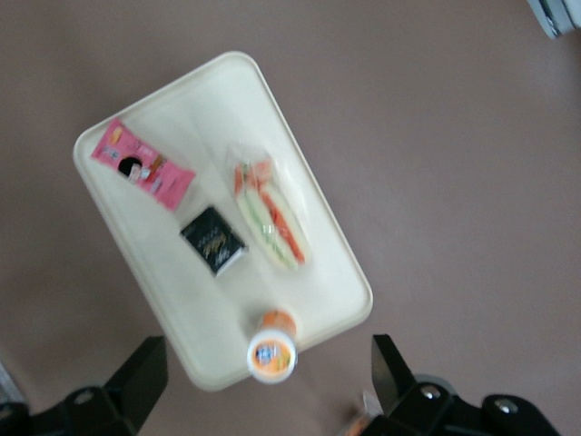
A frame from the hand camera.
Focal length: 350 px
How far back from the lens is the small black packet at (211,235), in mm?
About 434 mm
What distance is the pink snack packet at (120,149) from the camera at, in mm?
About 420 mm
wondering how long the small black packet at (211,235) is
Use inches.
About 2.8 in
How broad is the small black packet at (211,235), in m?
About 0.051 m
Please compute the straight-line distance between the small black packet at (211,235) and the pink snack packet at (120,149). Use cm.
About 15.1 cm
